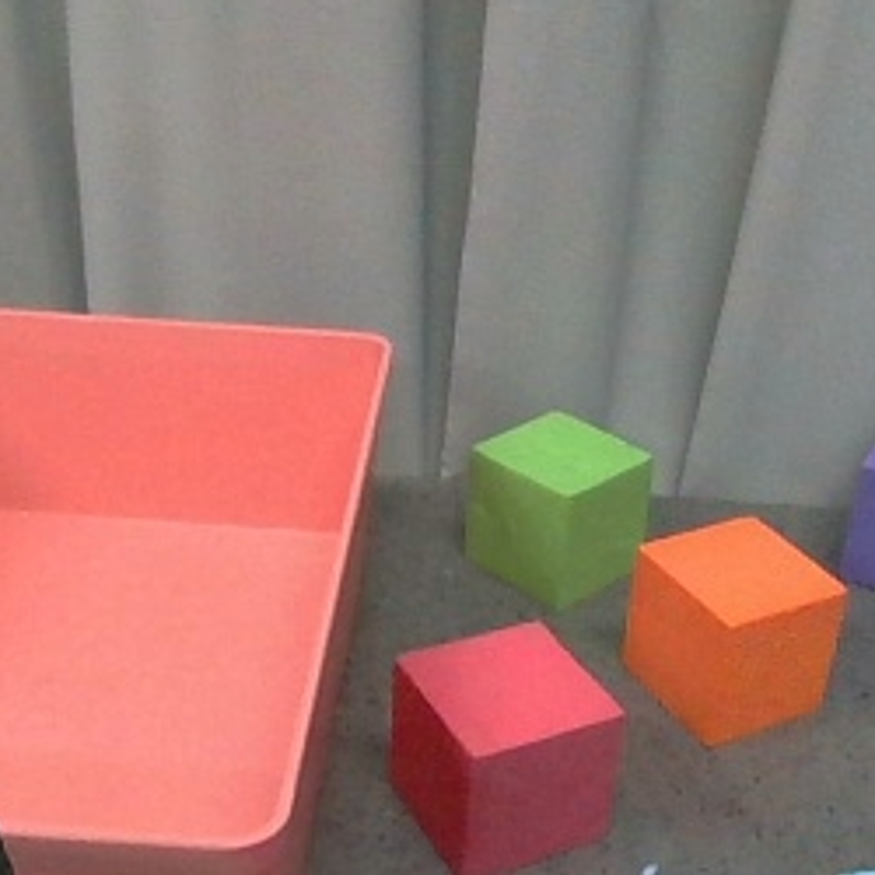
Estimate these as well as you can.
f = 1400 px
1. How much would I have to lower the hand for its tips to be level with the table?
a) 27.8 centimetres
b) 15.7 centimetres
a)
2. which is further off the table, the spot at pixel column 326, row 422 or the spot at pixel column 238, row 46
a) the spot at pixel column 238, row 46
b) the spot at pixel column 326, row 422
a)
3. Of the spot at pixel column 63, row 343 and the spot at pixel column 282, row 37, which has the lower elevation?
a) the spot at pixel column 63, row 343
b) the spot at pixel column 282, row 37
a)
